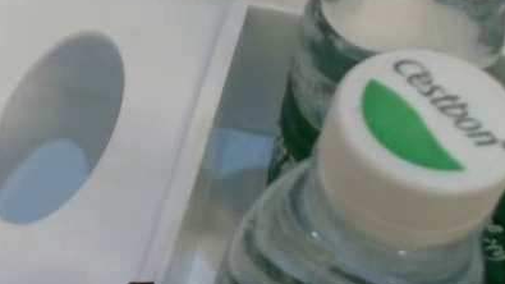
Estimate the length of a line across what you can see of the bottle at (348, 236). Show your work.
Physical size ≈ 4.8 cm
Edges: (253, 206), (481, 279)
Size in the image = √((481 - 253)² + (279 - 206)²) = 239 px
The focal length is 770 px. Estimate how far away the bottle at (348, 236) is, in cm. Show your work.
Distance = focal length · physical size / size in the image = 770 · 4.8 / 239 = 15.5 cm
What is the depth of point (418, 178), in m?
0.12
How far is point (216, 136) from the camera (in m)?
0.30
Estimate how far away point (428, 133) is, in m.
0.13
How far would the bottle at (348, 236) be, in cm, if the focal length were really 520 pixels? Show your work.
Distance = focal length · physical size / size in the image = 520 · 4.8 / 239 = 10.4 cm
